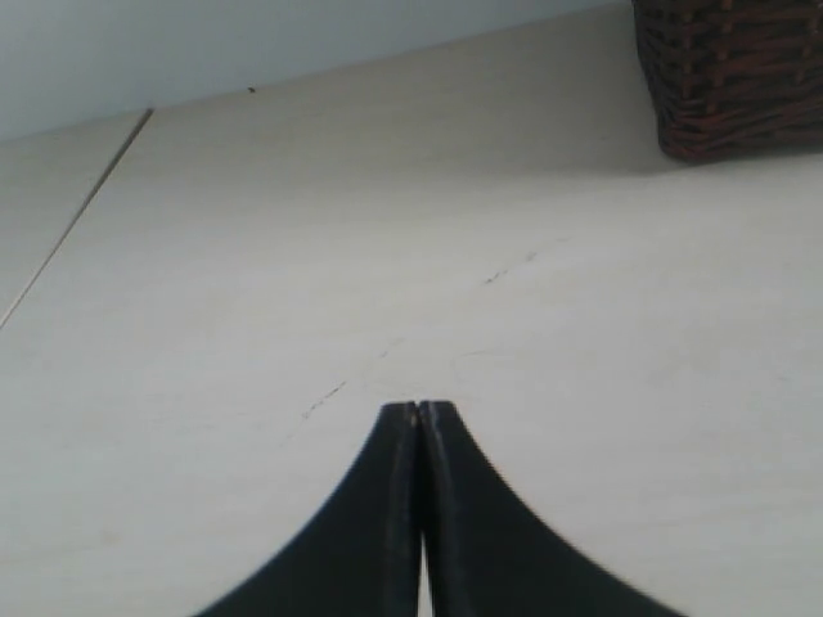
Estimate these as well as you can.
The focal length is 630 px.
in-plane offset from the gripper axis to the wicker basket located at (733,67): Right 17.4 centimetres; up 5.8 centimetres.
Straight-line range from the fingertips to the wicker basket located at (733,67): 32.2 centimetres.
